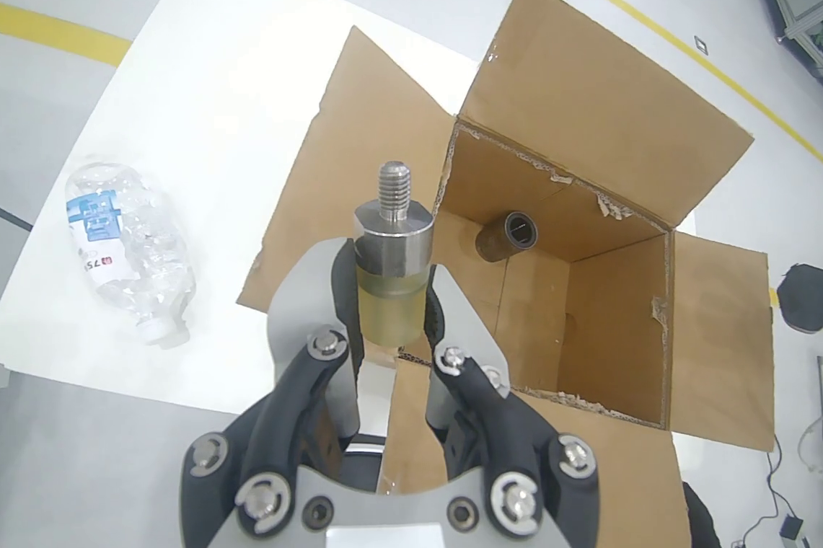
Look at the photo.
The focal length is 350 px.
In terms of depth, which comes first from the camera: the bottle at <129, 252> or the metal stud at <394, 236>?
I'd say the metal stud.

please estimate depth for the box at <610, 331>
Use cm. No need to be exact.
Approximately 43 cm.

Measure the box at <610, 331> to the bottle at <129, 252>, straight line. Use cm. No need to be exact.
Straight line: 54 cm.

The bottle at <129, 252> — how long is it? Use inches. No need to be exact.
Around 8 in long.

